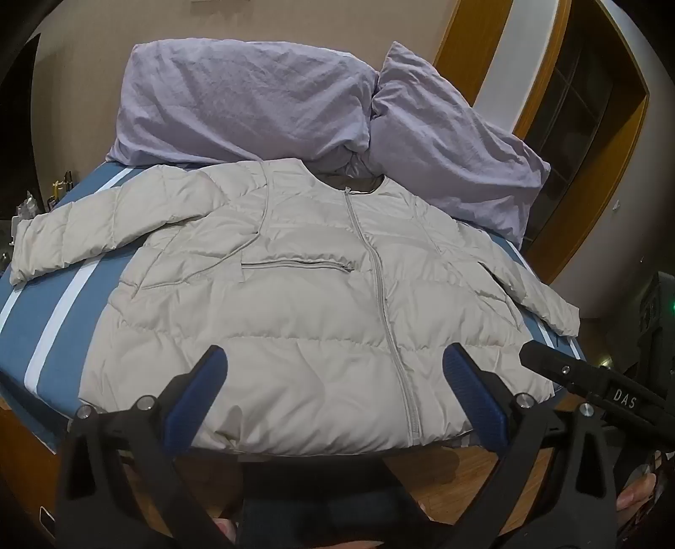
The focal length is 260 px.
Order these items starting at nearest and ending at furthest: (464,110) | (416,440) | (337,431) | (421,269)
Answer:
(337,431)
(416,440)
(421,269)
(464,110)

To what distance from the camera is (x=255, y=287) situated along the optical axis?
0.790 ft

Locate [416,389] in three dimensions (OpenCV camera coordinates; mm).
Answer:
(74, 103, 215)

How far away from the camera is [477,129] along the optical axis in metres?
0.521

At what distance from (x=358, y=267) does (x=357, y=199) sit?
234 millimetres

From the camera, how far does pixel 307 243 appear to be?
309 millimetres

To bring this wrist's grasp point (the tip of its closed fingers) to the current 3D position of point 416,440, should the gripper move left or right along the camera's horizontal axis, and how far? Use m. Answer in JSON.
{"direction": "right", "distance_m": 0.068}

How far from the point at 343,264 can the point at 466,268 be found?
0.229m

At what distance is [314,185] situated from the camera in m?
0.473

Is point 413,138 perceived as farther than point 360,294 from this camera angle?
Yes

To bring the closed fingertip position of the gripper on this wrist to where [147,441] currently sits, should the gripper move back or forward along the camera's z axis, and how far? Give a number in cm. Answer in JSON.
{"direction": "back", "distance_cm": 8.4}

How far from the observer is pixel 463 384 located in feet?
0.306

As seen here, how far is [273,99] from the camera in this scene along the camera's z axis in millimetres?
429

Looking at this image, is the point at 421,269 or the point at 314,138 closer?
the point at 421,269

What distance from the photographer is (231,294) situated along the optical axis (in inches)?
9.05

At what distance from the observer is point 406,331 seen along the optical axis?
0.865ft

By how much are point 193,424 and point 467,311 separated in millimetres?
314

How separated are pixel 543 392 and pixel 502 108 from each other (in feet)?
2.581

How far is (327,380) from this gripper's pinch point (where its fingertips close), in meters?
0.071

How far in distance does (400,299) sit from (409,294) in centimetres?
1.5

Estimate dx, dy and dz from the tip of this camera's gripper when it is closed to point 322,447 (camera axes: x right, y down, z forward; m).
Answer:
(-0.009, 0.083, 0.020)

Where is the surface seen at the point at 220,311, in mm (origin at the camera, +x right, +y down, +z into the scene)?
(-105, 31, 216)

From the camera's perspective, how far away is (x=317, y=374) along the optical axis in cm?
18.8

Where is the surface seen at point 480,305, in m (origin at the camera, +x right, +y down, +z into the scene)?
(0.199, 0.039, 0.319)

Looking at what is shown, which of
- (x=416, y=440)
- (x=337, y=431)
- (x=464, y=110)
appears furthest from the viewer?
(x=464, y=110)

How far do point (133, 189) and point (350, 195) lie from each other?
402mm

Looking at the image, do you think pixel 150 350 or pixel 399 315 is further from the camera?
pixel 399 315
